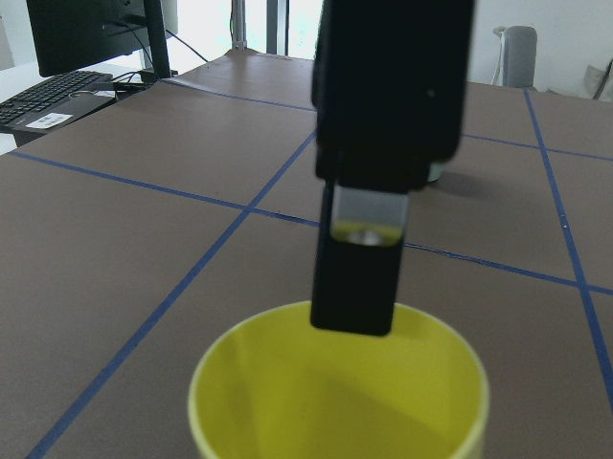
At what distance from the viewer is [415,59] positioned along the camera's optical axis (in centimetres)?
9.4

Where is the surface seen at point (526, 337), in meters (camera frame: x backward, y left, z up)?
(-0.418, -0.207, -0.100)

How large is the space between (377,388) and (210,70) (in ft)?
3.493

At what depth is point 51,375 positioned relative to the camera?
0.353 metres

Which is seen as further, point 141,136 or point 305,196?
point 141,136

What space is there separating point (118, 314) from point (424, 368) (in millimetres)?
350

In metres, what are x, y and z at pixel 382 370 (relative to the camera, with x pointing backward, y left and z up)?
(-0.142, -0.024, -0.045)

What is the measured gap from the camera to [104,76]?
4.015 feet

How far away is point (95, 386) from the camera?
346 millimetres

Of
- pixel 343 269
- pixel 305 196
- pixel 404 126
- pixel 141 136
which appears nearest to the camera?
pixel 404 126

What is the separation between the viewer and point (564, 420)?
0.347m

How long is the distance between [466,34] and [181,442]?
31.7cm

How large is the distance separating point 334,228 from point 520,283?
43.2 centimetres

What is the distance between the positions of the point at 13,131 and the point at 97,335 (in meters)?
0.614

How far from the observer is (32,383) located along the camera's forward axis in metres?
0.346

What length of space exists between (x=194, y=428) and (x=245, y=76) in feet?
3.404

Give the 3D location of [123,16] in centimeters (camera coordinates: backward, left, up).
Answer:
(-96.9, 40.1, 47.0)

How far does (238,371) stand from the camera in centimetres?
13.4

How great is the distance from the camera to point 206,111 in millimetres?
849

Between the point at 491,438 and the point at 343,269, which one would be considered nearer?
the point at 343,269

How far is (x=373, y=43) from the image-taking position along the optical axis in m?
0.096

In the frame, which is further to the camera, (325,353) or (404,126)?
(325,353)

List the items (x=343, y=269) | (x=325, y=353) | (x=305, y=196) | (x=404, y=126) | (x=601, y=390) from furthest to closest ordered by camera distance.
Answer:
(x=305, y=196), (x=601, y=390), (x=325, y=353), (x=343, y=269), (x=404, y=126)
